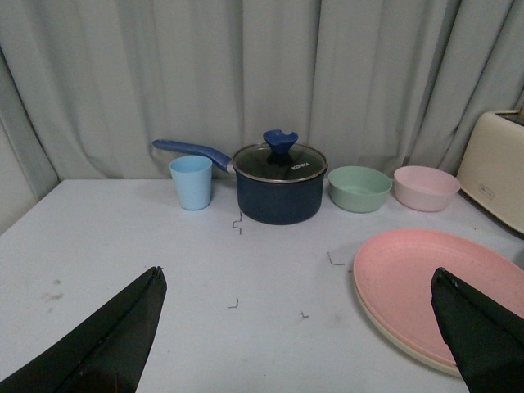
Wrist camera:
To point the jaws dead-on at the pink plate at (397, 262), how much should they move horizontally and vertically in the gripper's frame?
right 7.5 in / down 9.6 in

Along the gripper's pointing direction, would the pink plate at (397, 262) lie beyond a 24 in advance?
nope

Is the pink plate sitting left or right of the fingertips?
right

